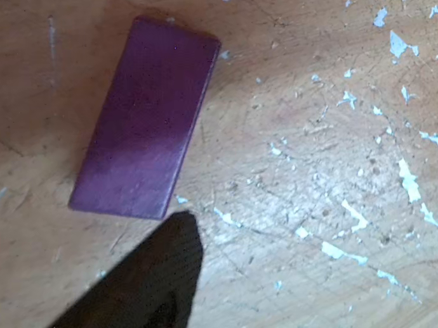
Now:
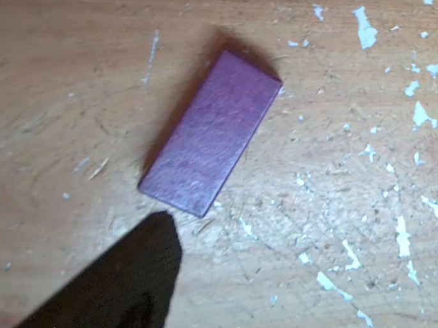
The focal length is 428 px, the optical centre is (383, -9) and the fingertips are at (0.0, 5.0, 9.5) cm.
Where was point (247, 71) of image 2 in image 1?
[176, 42]
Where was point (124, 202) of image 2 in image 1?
[65, 227]
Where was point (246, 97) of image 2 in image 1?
[181, 72]
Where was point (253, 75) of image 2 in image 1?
[184, 44]
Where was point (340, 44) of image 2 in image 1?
out of view
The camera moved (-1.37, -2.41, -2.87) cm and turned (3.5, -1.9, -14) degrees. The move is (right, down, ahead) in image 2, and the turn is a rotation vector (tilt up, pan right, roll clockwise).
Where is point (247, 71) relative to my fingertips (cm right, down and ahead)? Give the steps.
Match in image 1: (176, 42)
Lens distortion: small
With the camera's turn undone = (176, 42) rotated by (-3.5, 1.9, 14) degrees = (183, 18)
Parallax in x = 183 − 247 = -64 px
Pixels from centre = 183 − 383 = -200 px
Depth = (focal length × move right − pixels from centre × move ahead) ÷ parallax = (428 × (-1.37) − (-200) × (-2.87)) ÷ (-64) = (-586.36 − 574) ÷ (-64) = -1160.36 ÷ (-64) = 18.1 cm
Right of the camera ≈ -5.8 cm
Down from the camera ≈ 3.2 cm
From the fingertips = (right, down, depth) − fingertips = (-5.8, 3.2, 18.1) − (0.0, 5.0, 9.5) = (-5.8, -1.8, 8.6) cm
Between the fingers? no
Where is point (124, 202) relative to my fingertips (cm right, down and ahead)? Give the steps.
Match in image 1: (65, 227)
Lens distortion: small
With the camera's turn undone = (65, 227) rotated by (-3.5, 1.9, 14) degrees = (27, 171)
Parallax in x = 27 − 124 = -97 px
Pixels from centre = 27 − 383 = -356 px
Depth = (focal length × move right − pixels from centre × move ahead) ÷ parallax = (428 × (-1.37) − (-356) × (-2.87)) ÷ (-97) = (-586.36 − 1021.72) ÷ (-97) = -1608.08 ÷ (-97) = 16.6 cm
Right of the camera ≈ -10.1 cm
Down from the camera ≈ 7.7 cm
From the fingertips = (right, down, depth) − fingertips = (-10.1, 7.7, 16.6) − (0.0, 5.0, 9.5) = (-10.1, 2.7, 7.1) cm
Between the fingers? no
